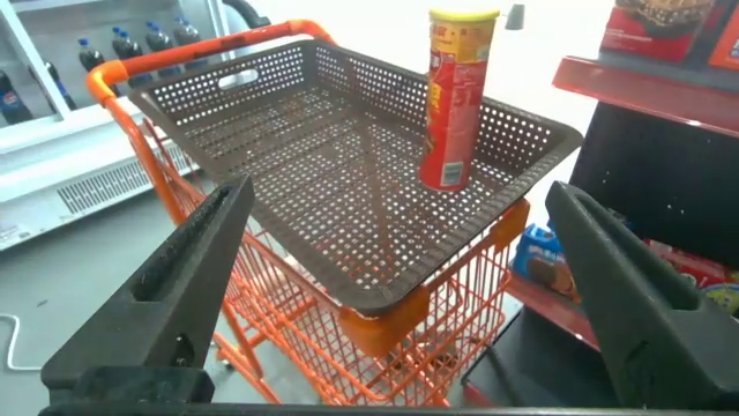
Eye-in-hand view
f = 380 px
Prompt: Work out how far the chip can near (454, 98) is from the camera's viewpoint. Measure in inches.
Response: 15.3 in

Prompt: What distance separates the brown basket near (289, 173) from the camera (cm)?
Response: 51.1 cm

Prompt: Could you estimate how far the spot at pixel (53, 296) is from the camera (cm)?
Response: 136.5 cm

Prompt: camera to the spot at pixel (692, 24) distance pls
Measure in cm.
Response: 44.4 cm

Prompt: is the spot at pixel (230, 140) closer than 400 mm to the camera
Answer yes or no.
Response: No

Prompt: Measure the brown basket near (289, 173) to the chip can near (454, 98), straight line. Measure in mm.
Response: 240 mm

